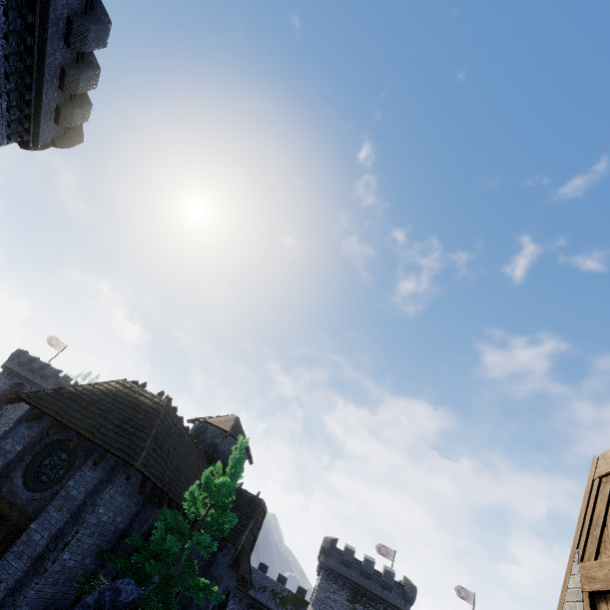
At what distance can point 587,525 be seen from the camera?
5577 millimetres

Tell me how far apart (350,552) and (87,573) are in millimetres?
37267

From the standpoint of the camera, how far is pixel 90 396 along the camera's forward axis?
1523cm

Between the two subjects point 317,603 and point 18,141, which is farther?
point 317,603

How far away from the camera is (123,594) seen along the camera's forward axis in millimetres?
10465

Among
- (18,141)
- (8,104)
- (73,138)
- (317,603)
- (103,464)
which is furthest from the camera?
(317,603)

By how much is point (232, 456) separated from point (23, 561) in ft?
26.4

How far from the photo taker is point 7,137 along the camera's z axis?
16.4 m

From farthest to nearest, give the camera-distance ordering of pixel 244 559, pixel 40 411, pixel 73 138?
pixel 244 559
pixel 73 138
pixel 40 411

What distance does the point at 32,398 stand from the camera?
1419 centimetres

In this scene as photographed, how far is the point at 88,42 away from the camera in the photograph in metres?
13.9

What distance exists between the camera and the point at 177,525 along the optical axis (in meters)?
13.2

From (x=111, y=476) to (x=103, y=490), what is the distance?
495mm

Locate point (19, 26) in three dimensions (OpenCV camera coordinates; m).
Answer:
(-11.16, -10.88, 12.29)

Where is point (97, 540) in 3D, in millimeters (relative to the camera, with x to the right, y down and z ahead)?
(-8037, 9104, 12290)

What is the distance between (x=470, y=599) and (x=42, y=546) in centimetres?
5674

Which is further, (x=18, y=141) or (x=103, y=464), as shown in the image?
(x=18, y=141)

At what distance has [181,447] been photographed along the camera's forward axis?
58.2 ft

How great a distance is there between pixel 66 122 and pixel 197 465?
21567mm

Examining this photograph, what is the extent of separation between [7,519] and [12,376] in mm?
45570

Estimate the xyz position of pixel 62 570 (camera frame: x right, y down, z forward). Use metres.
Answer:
(-8.47, 9.25, 11.07)

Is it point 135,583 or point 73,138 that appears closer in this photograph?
point 135,583

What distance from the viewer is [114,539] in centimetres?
1327
